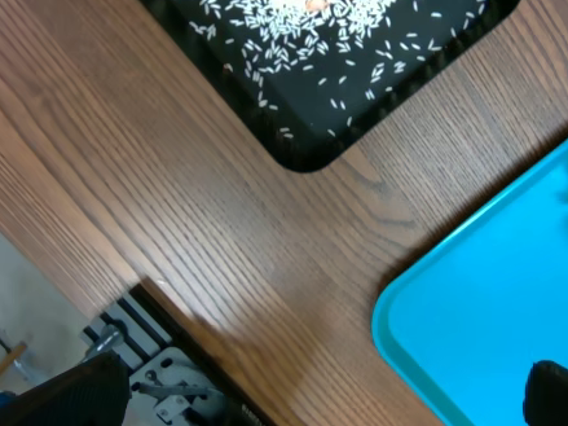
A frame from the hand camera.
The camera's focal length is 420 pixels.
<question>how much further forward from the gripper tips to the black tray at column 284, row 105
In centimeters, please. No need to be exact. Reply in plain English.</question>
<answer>23 cm along the approach axis.</answer>
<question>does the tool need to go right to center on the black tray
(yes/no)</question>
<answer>no</answer>
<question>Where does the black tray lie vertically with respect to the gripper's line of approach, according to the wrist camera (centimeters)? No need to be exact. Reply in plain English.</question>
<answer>Jog 2 cm up.</answer>
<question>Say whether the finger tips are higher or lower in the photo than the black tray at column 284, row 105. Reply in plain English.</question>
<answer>The finger tips are lower in the photo.</answer>
